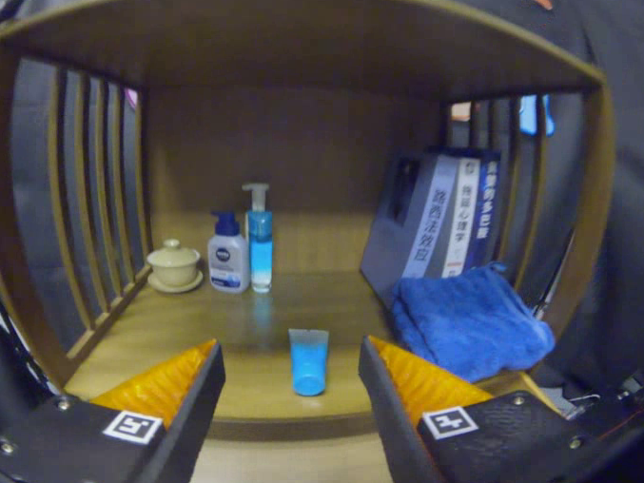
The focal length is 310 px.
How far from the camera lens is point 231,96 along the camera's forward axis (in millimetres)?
439

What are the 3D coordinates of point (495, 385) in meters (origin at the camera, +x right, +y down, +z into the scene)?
(0.196, 0.185, 0.272)

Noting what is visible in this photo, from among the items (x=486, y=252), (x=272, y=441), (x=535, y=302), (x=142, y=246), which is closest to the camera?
(x=272, y=441)

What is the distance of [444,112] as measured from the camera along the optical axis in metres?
0.50

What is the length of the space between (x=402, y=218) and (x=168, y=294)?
38.3cm

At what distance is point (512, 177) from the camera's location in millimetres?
355

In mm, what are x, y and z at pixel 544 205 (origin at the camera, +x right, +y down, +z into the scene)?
(575, -94, 645)

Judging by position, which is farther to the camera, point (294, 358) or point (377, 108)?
point (377, 108)

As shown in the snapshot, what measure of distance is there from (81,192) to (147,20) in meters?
0.23

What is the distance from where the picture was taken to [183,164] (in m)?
0.47

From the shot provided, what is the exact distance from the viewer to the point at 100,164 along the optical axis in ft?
0.99

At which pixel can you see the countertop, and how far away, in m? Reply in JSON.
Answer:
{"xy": [249, 328], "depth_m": 0.381}

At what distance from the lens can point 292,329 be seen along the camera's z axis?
38.7 centimetres

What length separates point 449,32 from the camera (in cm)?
19.9

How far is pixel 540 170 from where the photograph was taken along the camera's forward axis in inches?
11.86

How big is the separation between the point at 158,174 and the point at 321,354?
41.0cm

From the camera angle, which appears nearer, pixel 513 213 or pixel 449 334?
pixel 449 334

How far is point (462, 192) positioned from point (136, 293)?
50.8cm
